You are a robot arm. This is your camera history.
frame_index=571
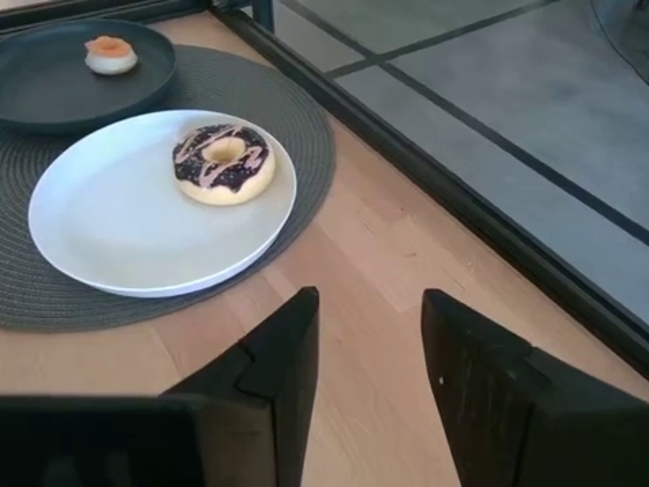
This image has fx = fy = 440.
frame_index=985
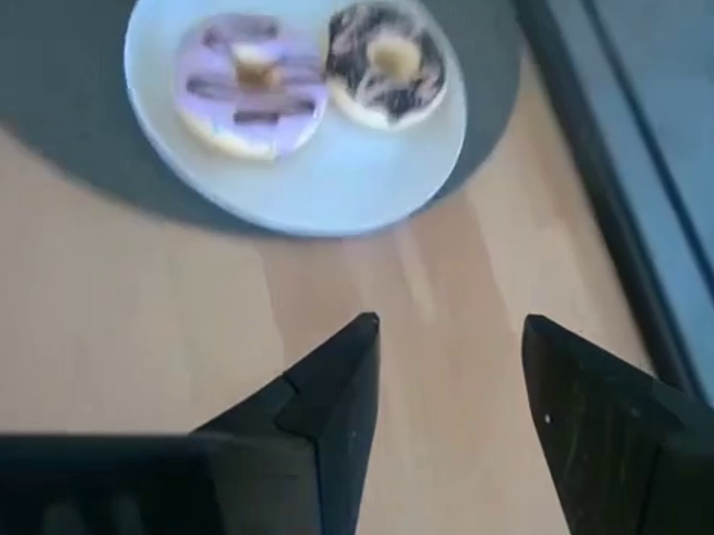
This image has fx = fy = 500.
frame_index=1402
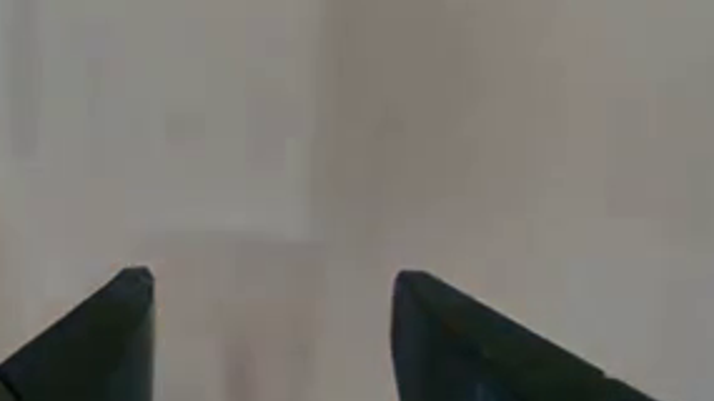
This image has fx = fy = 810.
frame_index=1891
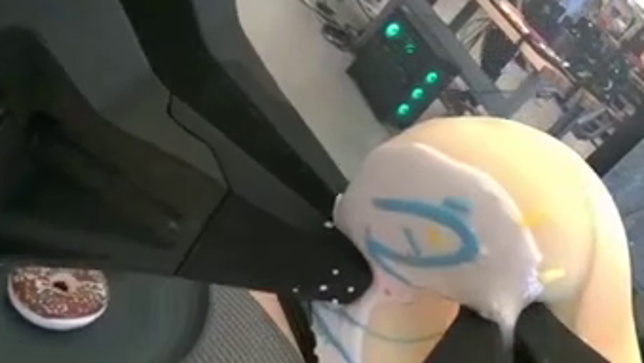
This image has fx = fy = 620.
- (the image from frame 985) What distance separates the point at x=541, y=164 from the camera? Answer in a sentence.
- Its depth is about 35.3 cm.
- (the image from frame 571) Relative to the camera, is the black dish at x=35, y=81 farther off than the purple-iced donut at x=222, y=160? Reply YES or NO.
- YES
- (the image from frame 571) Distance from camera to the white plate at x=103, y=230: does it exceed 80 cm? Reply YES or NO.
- NO
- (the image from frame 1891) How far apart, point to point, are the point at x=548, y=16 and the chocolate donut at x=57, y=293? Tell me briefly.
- roughly 395.7 cm
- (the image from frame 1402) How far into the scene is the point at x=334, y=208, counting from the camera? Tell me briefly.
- Approximately 18.1 cm.
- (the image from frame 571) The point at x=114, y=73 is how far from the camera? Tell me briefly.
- Roughly 46.3 cm from the viewpoint.
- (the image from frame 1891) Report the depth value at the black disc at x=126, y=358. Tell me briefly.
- Depth: 36.0 cm.
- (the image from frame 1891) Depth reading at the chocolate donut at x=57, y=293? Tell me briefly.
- Somewhere near 36.2 cm.
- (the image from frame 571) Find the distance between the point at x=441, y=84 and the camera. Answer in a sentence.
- I'd say 220.4 cm.
